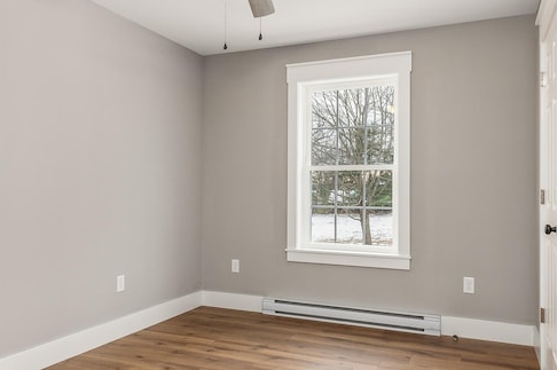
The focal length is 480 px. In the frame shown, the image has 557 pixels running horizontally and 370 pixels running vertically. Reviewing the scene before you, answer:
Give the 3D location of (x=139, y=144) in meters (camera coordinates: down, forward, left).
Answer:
(-0.33, 3.94, 1.15)

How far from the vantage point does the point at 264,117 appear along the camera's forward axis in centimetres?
454

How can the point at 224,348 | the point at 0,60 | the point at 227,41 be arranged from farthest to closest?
1. the point at 227,41
2. the point at 224,348
3. the point at 0,60

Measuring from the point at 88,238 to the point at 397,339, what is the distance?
8.02 ft

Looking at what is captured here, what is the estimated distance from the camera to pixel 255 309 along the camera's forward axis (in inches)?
177

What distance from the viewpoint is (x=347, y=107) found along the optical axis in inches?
171

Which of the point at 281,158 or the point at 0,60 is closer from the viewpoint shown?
the point at 0,60

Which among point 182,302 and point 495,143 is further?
point 182,302

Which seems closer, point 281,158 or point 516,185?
point 516,185

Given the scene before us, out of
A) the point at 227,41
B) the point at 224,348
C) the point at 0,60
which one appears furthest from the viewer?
the point at 227,41

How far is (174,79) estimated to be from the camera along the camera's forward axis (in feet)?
14.4

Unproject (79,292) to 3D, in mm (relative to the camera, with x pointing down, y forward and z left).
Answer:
(764, 3349, 1411)

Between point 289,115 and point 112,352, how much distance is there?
8.13ft

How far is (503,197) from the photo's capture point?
370cm

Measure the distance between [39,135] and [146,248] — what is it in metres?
1.33

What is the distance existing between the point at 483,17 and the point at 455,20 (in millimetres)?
197

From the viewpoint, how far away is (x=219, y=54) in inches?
186

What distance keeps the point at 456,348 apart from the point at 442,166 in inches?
55.2

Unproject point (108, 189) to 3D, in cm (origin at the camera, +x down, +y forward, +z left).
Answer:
(4, 362, 130)

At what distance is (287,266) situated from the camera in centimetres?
440

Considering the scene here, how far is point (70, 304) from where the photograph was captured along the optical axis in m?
3.27

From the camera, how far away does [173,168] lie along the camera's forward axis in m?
4.37

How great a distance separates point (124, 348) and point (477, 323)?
2.69 meters
